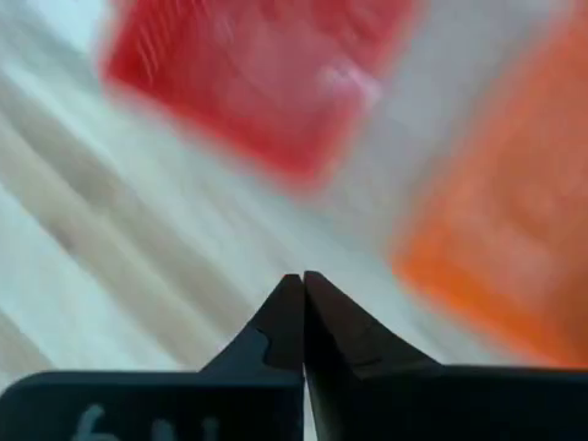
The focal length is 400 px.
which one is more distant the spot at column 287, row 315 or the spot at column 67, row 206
The spot at column 67, row 206 is further.

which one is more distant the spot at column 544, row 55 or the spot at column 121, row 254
The spot at column 121, row 254 is further.

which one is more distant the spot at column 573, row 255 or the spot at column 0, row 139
The spot at column 0, row 139 is further.

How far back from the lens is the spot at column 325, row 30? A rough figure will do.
Around 266mm.

